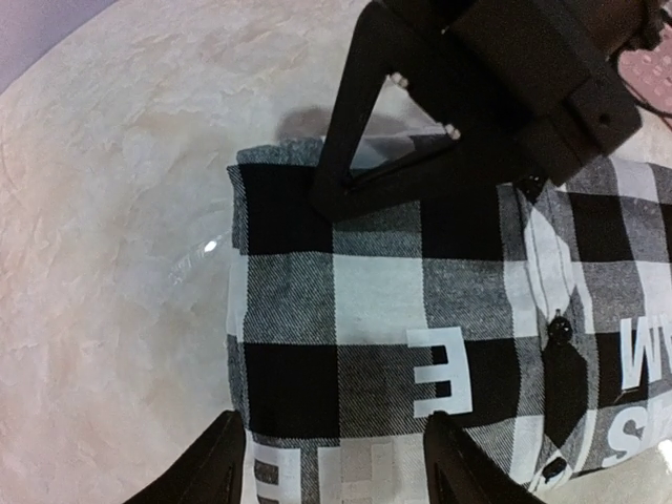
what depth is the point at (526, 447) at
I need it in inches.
It's 4.9 in away.
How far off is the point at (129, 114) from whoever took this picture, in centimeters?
Close to 22.5 cm.
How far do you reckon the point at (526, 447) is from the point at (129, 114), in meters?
That's roughly 0.318 m.
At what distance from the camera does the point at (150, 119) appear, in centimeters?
Its depth is about 22.3 cm.
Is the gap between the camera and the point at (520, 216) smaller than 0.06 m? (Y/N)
N
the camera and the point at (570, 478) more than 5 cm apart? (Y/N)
Y
